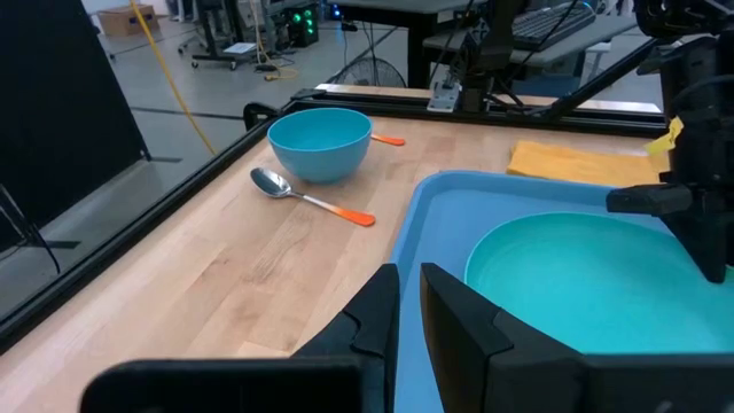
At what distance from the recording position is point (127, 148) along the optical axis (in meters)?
2.414

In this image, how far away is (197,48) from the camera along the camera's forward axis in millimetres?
4763

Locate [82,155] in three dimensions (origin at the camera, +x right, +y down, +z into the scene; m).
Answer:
(-1.643, -0.312, 2.094)

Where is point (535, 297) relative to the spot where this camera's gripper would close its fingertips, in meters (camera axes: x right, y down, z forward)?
(0.148, 0.065, 0.245)

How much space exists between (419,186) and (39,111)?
7.366ft

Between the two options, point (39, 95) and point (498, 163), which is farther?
point (39, 95)

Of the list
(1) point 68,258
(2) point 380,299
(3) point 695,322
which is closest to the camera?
(2) point 380,299

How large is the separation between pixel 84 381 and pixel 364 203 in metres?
0.343

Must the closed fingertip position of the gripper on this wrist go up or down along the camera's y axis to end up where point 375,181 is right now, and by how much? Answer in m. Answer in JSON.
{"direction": "up", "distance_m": 0.061}

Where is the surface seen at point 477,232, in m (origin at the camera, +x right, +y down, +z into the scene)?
(0.130, 0.027, 0.447)

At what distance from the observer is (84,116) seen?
2094 mm

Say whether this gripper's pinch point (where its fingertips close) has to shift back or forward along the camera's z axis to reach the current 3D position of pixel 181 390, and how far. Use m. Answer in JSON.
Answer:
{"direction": "back", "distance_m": 0.073}

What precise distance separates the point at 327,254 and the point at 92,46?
98.20 inches

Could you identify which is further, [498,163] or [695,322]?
[498,163]

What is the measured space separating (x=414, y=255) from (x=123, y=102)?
2.629 m

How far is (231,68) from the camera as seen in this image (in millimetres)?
4299

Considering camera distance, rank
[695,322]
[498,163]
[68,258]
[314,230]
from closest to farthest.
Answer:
[695,322]
[314,230]
[498,163]
[68,258]

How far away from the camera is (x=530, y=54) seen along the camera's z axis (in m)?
0.815

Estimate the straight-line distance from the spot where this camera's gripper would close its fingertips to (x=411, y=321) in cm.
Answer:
25.5

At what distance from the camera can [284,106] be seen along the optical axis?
2.552 ft

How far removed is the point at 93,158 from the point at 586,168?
2.554 meters

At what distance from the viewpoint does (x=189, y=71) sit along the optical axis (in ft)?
13.911

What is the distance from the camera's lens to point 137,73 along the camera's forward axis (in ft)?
14.007

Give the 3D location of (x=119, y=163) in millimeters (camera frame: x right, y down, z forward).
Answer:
(-1604, -299, 2358)

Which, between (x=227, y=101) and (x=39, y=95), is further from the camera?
(x=227, y=101)

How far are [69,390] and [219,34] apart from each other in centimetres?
505.6

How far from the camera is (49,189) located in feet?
6.305
